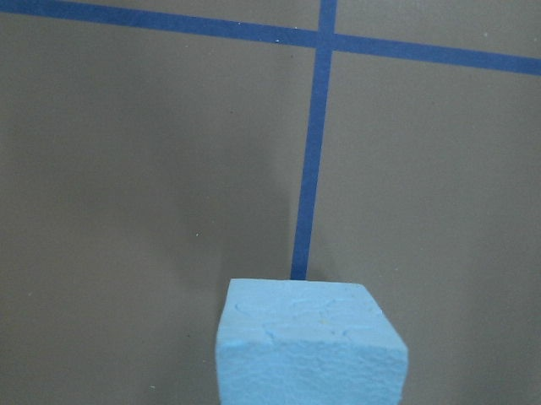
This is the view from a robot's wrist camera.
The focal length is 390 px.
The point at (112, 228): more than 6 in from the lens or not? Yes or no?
yes
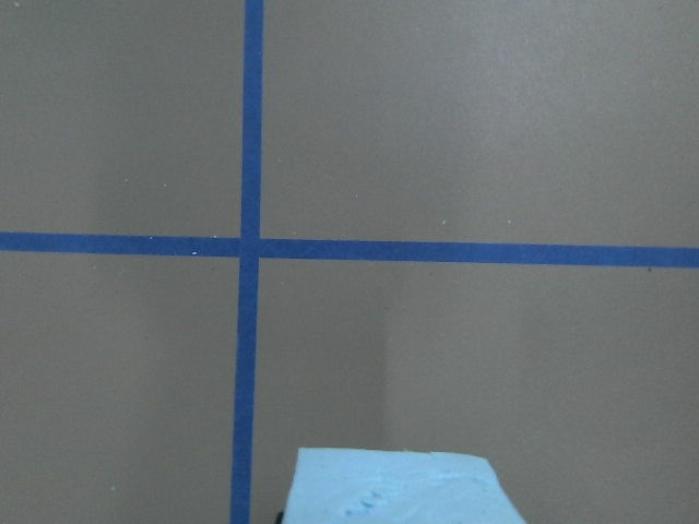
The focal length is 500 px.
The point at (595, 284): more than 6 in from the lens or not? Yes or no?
yes
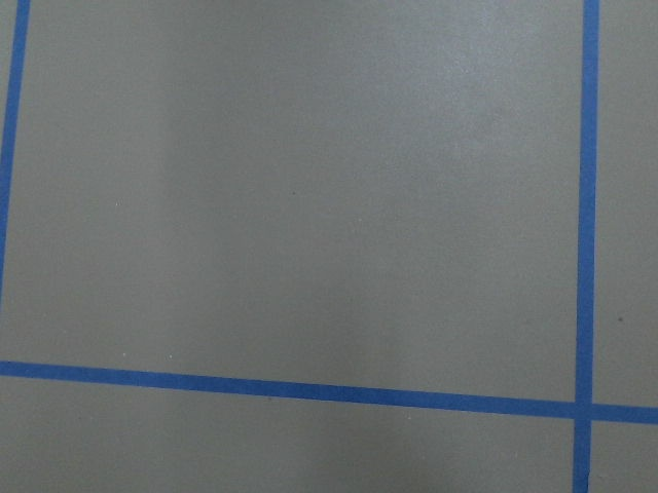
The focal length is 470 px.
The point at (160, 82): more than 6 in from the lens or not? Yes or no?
yes
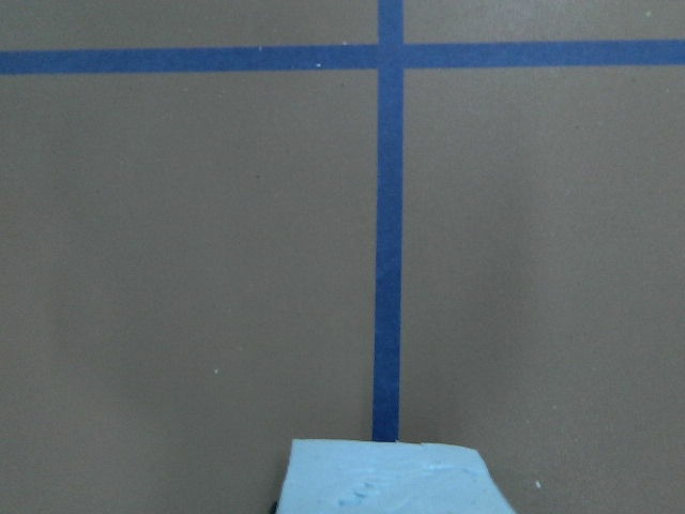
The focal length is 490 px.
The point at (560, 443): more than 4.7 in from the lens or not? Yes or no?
yes
